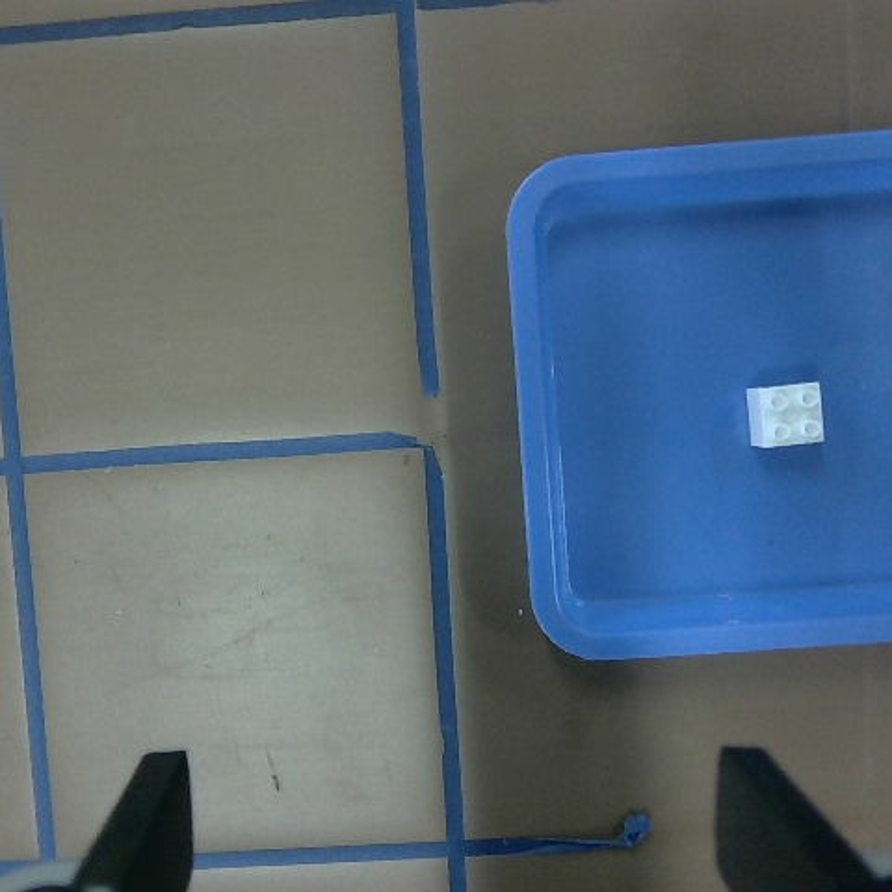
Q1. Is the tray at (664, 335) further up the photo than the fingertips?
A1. Yes.

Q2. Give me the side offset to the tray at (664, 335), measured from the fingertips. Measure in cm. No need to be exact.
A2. 14 cm to the right.

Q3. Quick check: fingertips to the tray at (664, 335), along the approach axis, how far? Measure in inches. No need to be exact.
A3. Roughly 13 in.

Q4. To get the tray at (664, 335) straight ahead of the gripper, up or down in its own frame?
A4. Up.

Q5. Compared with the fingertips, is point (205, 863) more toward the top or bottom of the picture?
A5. Bottom.

